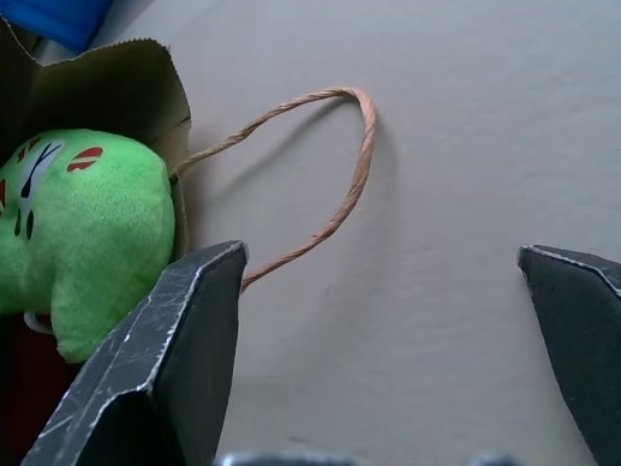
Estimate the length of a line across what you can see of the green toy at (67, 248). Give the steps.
True size ~ 7.4 cm
Opposite edges: (45, 313), (108, 134)
Size in pixels = sqrt((108 - 45)**2 + (313 - 134)**2) = 190 px
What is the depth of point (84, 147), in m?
0.18
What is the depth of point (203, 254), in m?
0.09
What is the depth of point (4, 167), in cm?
20.4
